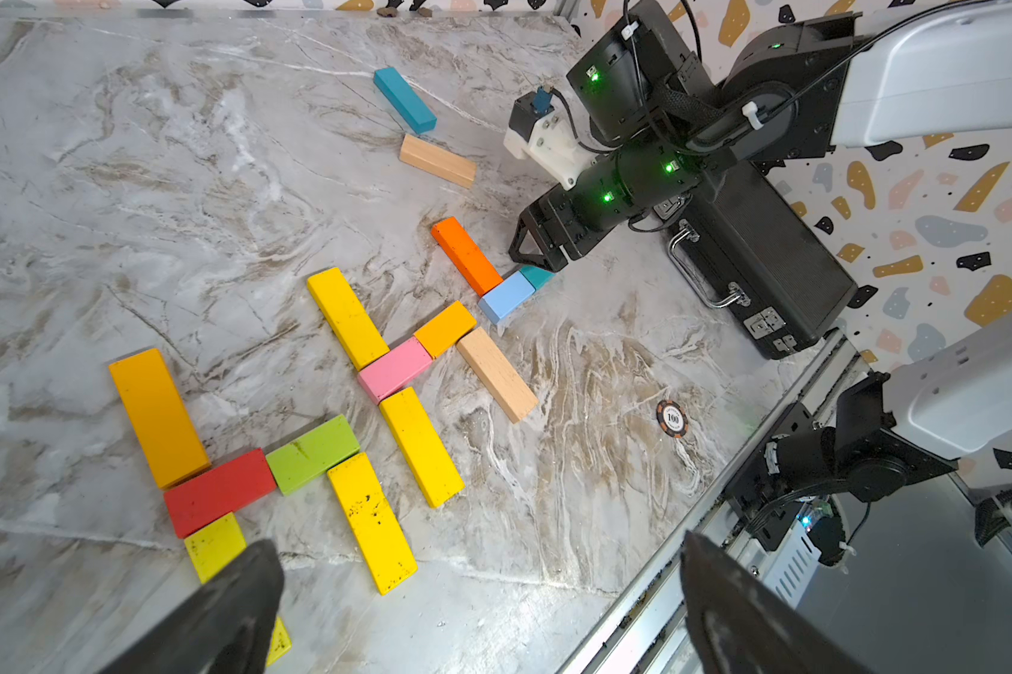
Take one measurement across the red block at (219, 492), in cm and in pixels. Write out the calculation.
Real size: about 3.0 cm
Edges: (208, 471), (230, 512)
Apparent size = sqrt((230 - 208)^2 + (512 - 471)^2) = 47 px
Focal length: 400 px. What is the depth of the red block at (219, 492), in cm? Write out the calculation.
Depth = focal length * real size / apparent size = 400 * 3.0 / 47 = 25.5 cm
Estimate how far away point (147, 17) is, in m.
0.43
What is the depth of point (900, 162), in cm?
53.4
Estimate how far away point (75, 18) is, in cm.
39.9
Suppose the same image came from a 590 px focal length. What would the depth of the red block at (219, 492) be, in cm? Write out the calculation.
Depth = focal length * real size / apparent size = 590 * 3.0 / 47 = 37.7 cm
